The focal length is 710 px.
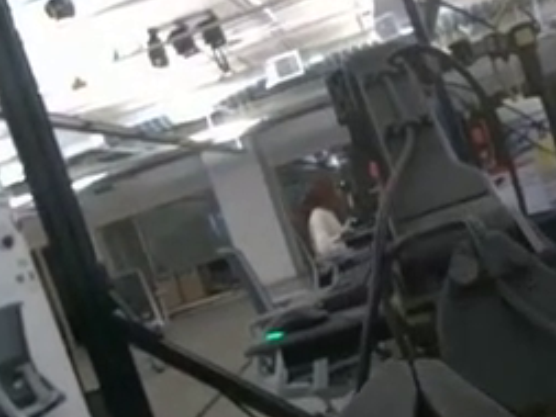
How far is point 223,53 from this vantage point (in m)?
4.673

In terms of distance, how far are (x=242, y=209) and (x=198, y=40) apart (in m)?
1.092

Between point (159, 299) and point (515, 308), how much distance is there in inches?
171.98

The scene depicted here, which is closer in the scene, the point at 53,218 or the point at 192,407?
the point at 53,218

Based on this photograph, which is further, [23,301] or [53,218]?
[23,301]

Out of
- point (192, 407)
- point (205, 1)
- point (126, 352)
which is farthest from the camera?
point (205, 1)

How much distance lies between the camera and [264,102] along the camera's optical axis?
472.0 cm

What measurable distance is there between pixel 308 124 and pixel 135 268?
1441 millimetres

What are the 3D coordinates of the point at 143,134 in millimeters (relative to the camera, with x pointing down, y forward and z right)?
(-457, 4690, -839)

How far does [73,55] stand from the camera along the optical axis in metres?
4.594

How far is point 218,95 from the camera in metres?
4.711

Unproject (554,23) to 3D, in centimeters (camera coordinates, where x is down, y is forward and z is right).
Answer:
(-114.9, 438.5, 172.1)

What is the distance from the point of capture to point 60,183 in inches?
31.65

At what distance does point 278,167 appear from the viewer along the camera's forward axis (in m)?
4.696

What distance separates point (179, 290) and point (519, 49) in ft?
10.661

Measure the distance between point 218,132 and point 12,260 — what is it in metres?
1.558

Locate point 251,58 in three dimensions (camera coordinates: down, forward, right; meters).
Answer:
(-0.954, 4.701, -0.156)

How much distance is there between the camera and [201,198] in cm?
463.9

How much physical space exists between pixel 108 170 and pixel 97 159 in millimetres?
99

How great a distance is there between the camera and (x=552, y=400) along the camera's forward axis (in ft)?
0.881

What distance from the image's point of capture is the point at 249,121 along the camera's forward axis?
471.9cm

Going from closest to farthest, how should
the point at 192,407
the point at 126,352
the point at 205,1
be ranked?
the point at 126,352
the point at 192,407
the point at 205,1

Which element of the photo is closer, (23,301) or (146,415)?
(146,415)
